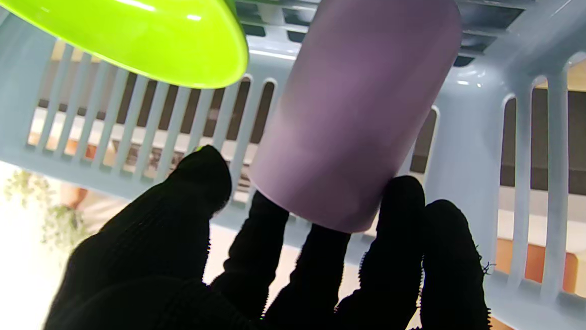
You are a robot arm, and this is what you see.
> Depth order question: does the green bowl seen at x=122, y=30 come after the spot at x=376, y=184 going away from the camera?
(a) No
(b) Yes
b
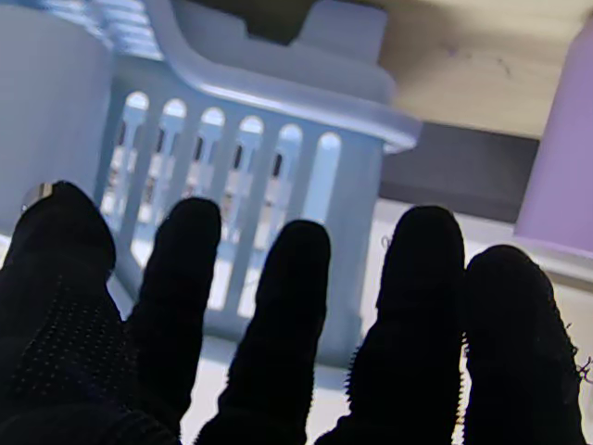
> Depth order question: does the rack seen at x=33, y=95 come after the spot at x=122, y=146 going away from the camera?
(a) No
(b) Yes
a
